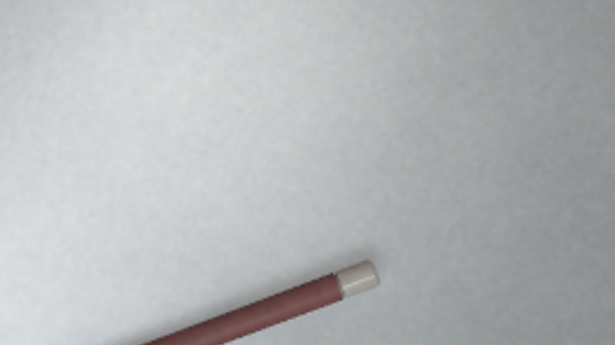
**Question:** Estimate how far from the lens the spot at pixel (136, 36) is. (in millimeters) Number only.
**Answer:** 199

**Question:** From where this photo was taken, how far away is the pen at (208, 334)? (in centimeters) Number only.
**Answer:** 21.8

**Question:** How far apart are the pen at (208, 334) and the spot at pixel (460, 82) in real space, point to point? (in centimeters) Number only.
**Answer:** 10.1

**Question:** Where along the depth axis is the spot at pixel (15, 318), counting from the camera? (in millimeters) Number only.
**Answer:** 217

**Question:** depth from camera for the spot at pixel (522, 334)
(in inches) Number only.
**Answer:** 9.5

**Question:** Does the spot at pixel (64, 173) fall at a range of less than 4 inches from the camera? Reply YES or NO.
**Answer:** NO

